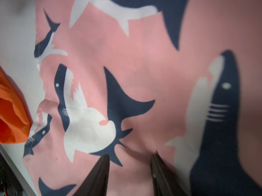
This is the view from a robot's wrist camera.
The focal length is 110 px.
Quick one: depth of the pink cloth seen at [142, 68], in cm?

Approx. 8.6 centimeters

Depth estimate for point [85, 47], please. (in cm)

Approx. 10.8 centimeters

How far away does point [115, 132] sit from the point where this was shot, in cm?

Approx. 10.9 centimeters

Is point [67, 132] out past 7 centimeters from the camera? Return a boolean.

True

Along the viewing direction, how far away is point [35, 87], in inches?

Approx. 7.0 inches

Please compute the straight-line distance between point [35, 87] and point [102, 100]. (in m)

Approx. 0.146 meters

